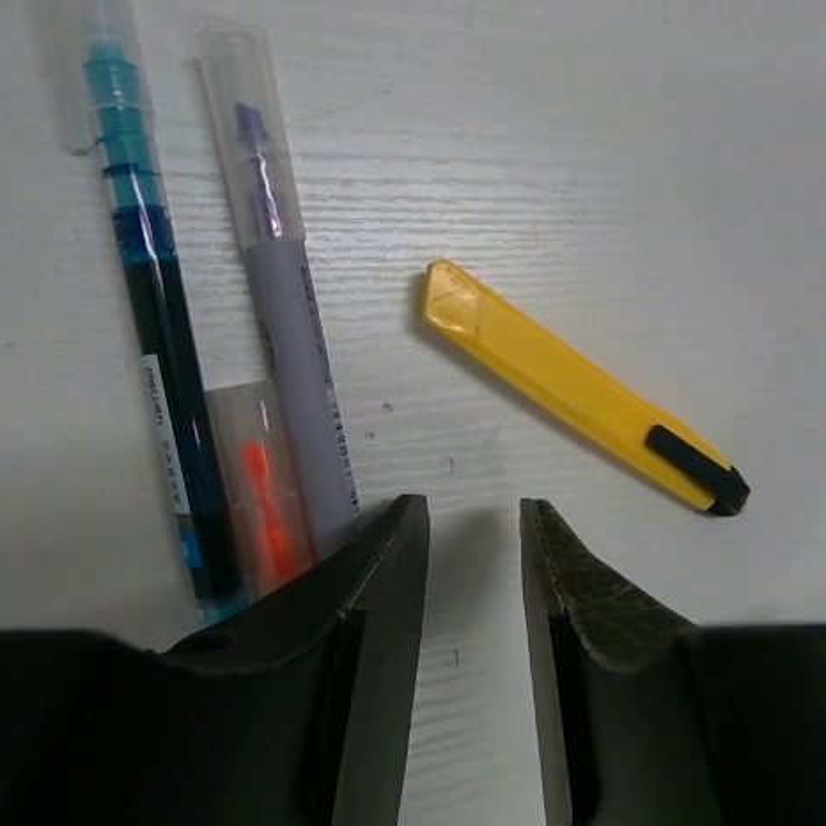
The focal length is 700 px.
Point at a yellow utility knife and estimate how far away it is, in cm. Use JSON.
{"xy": [463, 309], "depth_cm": 14.4}
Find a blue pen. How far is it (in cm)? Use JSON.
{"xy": [109, 114], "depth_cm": 11.9}
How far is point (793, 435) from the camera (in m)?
0.193
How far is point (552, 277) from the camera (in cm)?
16.1
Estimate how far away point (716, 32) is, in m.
0.175
